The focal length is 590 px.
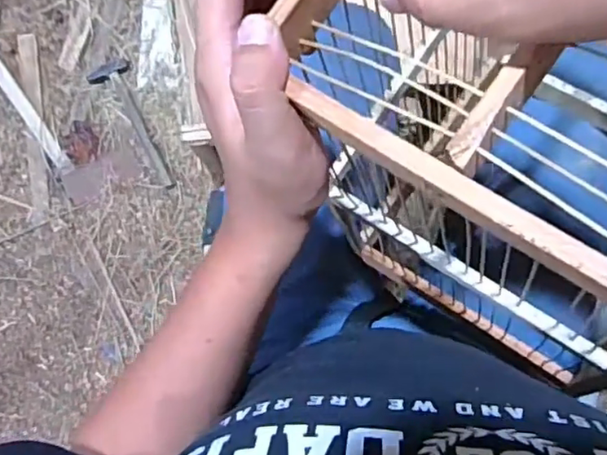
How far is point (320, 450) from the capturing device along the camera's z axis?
23.0 centimetres

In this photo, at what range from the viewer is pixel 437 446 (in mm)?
233

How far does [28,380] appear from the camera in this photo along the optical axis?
95.0 centimetres

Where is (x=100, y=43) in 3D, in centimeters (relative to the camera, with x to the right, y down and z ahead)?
(-32.9, -28.8, 99.0)

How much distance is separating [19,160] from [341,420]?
0.90 m

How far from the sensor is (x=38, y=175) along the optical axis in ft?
3.23

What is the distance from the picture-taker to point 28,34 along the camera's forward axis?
0.99 m

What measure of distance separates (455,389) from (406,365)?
0.05 meters

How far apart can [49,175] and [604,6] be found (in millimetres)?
948

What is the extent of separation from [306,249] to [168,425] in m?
0.22

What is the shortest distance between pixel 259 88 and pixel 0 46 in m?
0.91

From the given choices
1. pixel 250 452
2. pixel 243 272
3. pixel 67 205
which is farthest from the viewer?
pixel 67 205

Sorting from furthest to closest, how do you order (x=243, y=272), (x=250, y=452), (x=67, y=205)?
(x=67, y=205) > (x=243, y=272) > (x=250, y=452)

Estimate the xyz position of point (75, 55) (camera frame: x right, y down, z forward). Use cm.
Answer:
(-37.1, -27.0, 98.9)

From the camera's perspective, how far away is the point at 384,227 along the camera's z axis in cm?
38.7

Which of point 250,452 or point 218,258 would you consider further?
point 218,258

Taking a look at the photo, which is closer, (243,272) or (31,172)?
(243,272)

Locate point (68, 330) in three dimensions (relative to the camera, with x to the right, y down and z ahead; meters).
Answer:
(-0.401, 0.177, 0.968)

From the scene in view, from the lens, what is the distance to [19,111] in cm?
98.2

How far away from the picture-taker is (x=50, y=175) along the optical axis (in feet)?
3.24

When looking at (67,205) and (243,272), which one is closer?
(243,272)

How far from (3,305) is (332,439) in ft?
2.96

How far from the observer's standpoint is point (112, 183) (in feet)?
3.25
